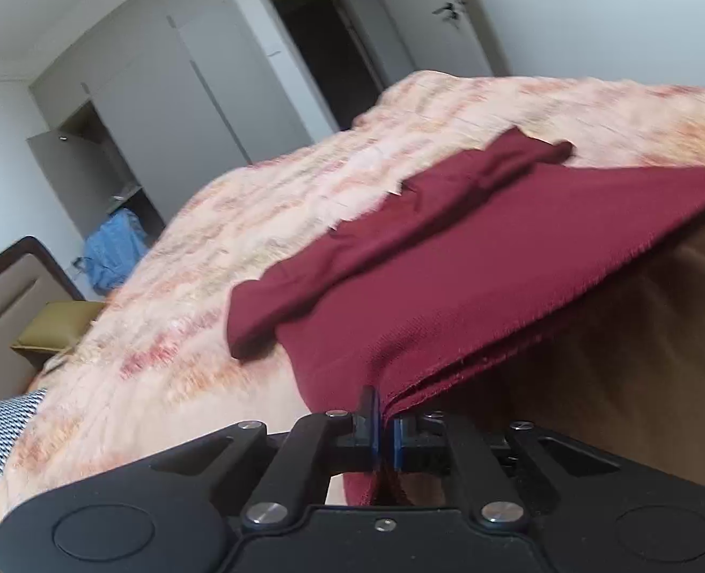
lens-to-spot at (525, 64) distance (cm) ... 214
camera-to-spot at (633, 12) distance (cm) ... 111
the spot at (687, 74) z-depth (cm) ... 105
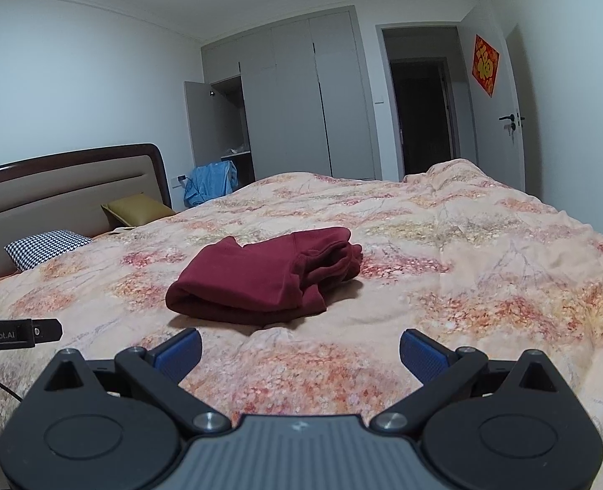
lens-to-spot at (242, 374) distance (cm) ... 26
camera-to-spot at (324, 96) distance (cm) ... 279
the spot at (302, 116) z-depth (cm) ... 291
